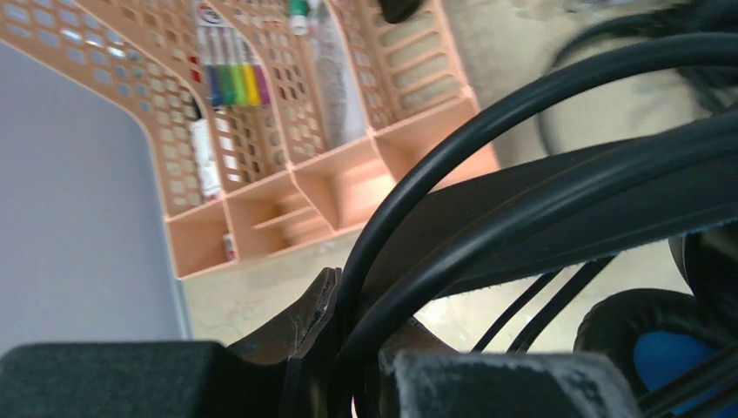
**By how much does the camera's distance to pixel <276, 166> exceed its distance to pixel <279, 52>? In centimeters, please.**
5.8 centimetres

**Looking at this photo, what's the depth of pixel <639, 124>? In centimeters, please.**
30.4 centimetres

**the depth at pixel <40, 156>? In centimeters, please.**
44.2 centimetres

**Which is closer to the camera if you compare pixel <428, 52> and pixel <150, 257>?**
pixel <428, 52>

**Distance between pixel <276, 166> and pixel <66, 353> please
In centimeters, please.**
41.4 centimetres

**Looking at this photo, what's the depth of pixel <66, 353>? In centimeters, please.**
3.3 centimetres

